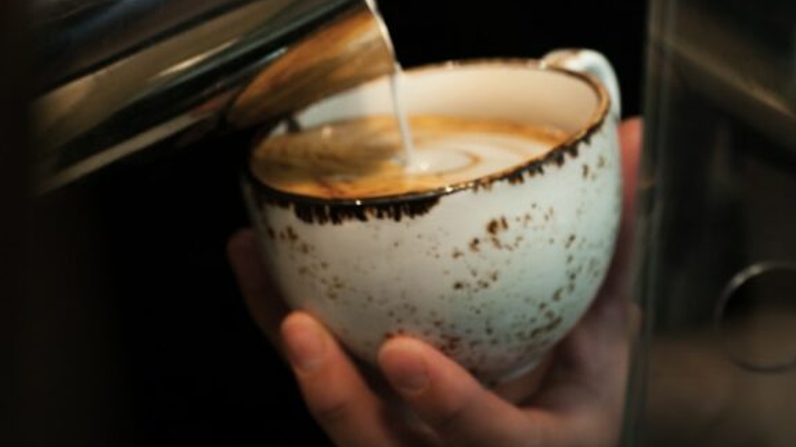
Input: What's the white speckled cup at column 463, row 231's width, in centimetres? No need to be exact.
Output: 10 cm.
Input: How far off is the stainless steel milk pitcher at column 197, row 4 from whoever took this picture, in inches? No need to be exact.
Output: 20 in.
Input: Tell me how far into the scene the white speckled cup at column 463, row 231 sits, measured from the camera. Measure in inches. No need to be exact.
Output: 20 in.
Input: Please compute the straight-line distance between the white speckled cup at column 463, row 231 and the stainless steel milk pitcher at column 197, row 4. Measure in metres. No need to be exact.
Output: 0.09 m.
